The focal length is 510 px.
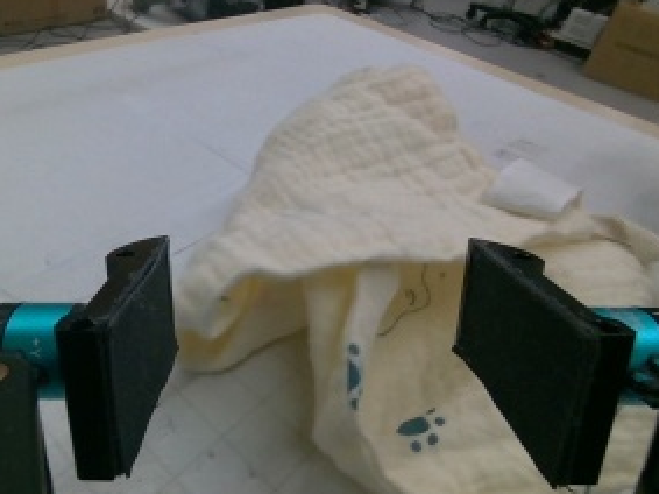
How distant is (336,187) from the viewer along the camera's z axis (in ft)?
0.615

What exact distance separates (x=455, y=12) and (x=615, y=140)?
3366 mm

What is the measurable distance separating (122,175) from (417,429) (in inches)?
7.75

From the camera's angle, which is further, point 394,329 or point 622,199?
point 622,199

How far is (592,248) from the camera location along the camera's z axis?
19.5cm

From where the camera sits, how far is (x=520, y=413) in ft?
0.286

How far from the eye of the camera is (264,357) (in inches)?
7.55

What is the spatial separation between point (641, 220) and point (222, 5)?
7.635 ft

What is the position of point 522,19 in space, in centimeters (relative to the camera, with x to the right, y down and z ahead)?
(117.3, -139.5, 325.9)

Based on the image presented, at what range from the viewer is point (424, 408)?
0.559 feet

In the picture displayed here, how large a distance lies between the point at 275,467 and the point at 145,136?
0.218 meters

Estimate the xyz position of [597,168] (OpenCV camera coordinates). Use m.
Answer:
(0.189, -0.056, 0.385)

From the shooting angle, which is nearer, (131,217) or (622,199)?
(131,217)

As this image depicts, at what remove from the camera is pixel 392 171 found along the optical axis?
204mm

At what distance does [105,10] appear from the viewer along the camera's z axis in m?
2.246

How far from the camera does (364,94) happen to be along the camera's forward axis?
222 mm

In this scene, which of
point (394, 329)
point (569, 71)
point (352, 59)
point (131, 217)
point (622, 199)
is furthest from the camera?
point (569, 71)

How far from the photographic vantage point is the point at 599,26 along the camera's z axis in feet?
9.775

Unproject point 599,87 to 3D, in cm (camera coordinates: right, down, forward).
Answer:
(137.0, -81.7, 276.4)

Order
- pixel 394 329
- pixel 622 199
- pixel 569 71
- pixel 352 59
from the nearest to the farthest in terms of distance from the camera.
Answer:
pixel 394 329
pixel 622 199
pixel 352 59
pixel 569 71

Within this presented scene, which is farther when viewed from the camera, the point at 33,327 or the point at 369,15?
the point at 369,15

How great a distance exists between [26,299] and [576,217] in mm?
213

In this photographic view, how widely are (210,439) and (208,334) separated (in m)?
0.036
